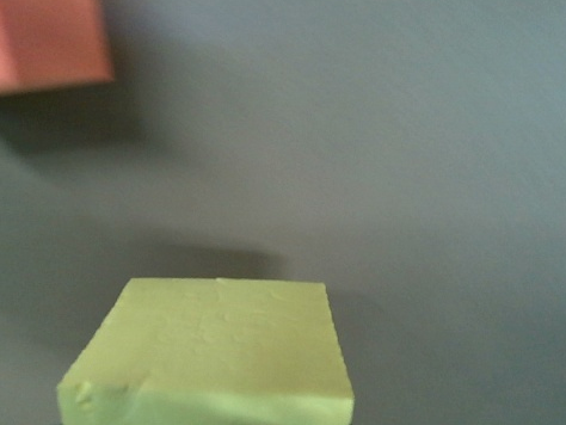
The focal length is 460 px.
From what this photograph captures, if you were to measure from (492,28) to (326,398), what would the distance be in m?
0.13

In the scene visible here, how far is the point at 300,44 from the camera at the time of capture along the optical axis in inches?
6.19

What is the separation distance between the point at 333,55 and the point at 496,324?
11.7 cm

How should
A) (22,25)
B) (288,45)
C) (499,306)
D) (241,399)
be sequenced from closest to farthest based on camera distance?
(241,399) → (22,25) → (288,45) → (499,306)

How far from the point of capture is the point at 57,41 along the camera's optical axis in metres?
0.13

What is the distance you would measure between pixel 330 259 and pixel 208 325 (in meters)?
0.07

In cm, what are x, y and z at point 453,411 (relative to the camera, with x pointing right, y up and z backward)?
(7.1, -8.3, -19.2)

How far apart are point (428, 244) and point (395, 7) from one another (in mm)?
81

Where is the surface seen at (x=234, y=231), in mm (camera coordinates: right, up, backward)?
(-19, -7, -177)

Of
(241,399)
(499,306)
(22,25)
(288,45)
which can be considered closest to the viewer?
(241,399)

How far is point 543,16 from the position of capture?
15.1 centimetres

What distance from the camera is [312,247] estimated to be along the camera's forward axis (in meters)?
0.18

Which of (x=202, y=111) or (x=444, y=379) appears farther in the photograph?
(x=444, y=379)

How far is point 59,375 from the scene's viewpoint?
20.2 centimetres

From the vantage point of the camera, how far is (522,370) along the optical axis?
0.18 metres

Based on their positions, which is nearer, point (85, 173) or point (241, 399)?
point (241, 399)

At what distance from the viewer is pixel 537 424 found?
0.628 ft

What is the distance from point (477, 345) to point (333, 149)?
0.10m

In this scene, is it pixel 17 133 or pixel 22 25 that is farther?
pixel 17 133

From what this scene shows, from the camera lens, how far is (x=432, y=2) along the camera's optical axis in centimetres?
15.2

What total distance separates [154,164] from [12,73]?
67mm

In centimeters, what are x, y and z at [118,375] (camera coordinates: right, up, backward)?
(-3.5, -3.5, -9.6)

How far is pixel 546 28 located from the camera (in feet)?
0.50
